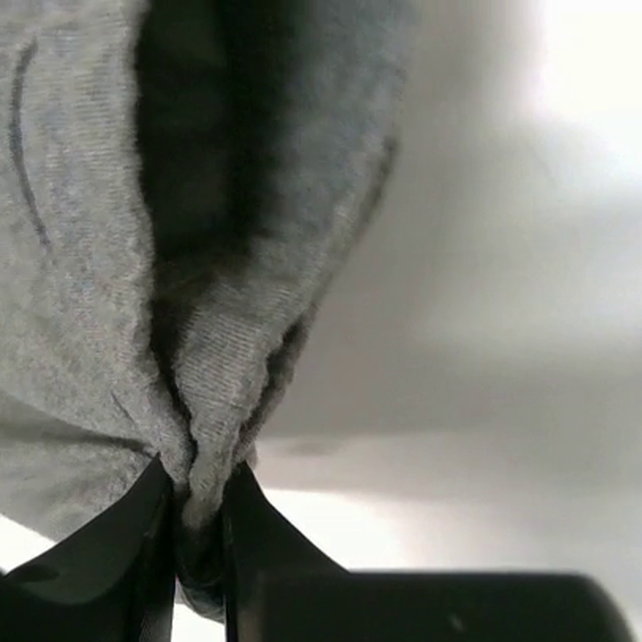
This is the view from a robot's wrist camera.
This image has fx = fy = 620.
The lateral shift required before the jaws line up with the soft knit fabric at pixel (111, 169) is 2 centimeters to the left.
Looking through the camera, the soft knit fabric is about 14 centimeters away.
